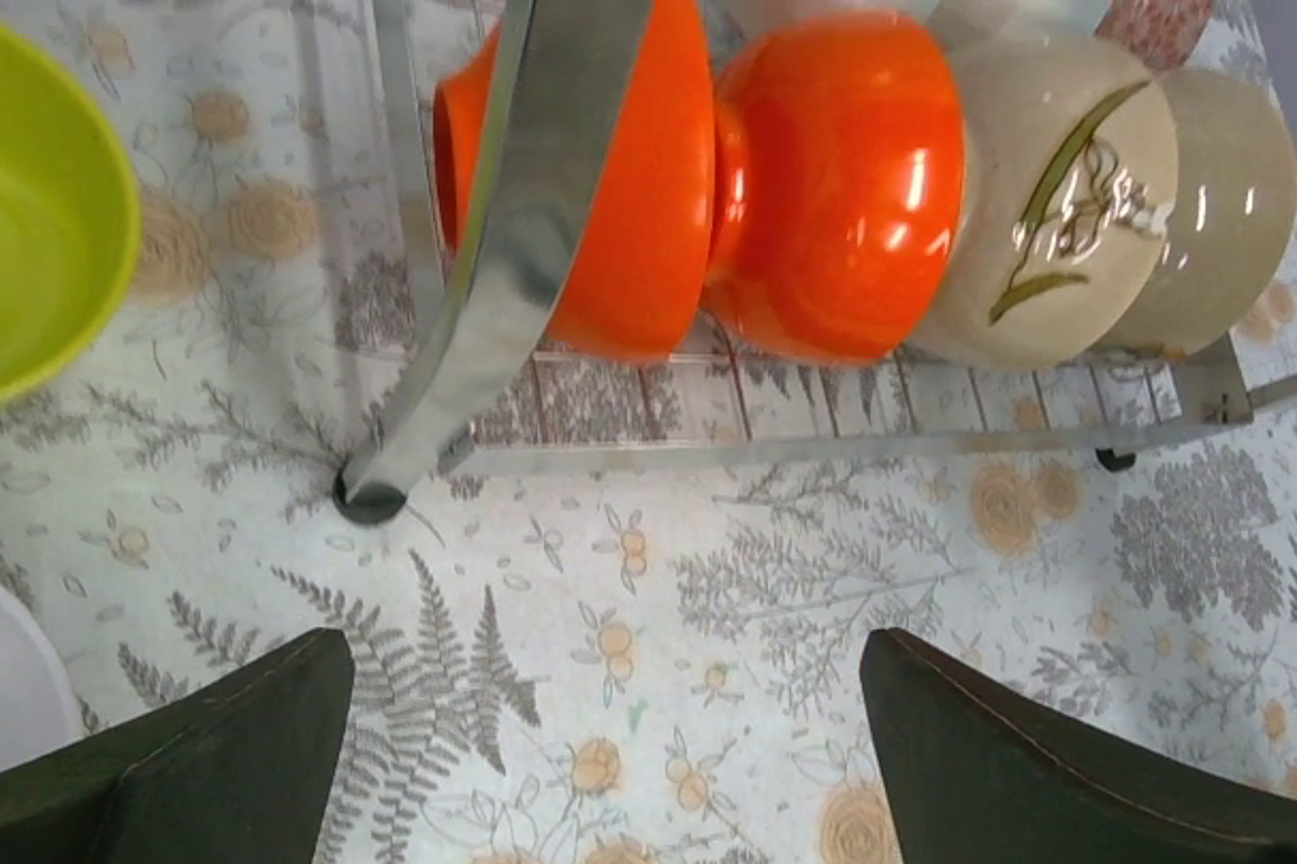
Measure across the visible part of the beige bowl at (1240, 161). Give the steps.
Physical size ≈ 9.4 cm
Edges: (1180, 356), (1243, 83)
Size in the image = √((1243 - 1180)² + (356 - 83)²) = 280 px
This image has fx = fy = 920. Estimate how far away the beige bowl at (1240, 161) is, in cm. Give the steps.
Depth = focal length × physical size / size in the image = 920 × 9.4 / 280 = 30.9 cm
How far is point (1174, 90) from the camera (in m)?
0.313
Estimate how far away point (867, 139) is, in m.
0.246
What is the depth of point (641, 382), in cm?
35.4
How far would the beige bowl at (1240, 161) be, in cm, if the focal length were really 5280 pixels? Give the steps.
Depth = focal length × physical size / size in the image = 5280 × 9.4 / 280 = 177.3 cm
